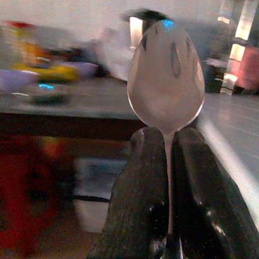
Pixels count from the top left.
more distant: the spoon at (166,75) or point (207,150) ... the spoon at (166,75)
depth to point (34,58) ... 1.01 m
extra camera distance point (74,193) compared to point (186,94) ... 0.86 m
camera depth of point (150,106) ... 0.12 m
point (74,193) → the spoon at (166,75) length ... 0.95 m
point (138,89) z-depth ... 0.12 m
